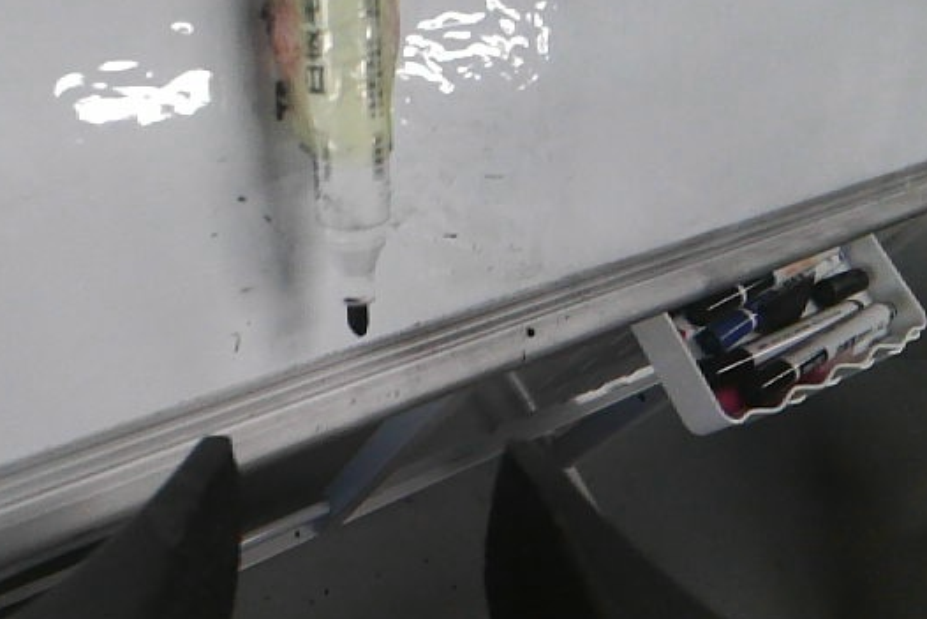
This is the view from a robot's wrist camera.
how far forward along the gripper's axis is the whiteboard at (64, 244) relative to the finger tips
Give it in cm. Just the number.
6.8
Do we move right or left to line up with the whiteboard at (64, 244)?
left
